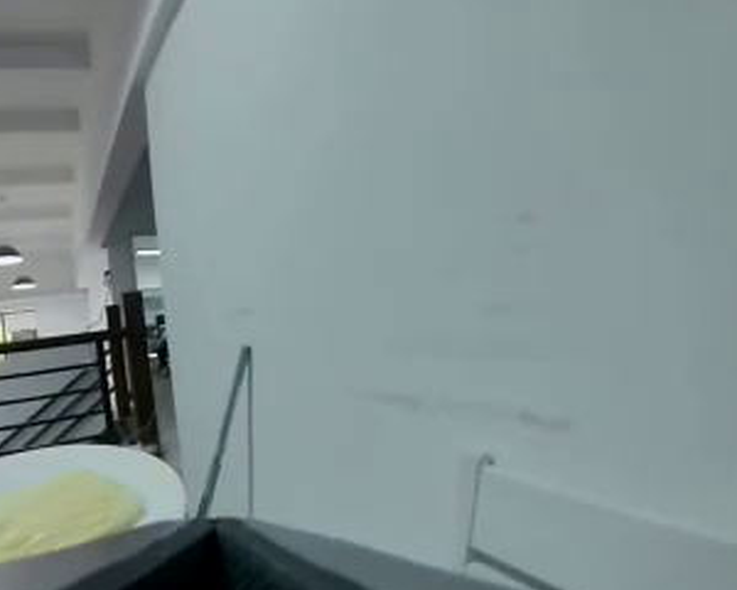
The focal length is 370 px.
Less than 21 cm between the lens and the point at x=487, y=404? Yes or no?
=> No.
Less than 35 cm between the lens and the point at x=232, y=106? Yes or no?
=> No.
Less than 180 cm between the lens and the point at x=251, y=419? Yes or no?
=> Yes.
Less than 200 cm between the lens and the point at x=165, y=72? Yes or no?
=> Yes.
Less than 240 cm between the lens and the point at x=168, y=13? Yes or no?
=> Yes.
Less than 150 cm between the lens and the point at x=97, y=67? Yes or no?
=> No.
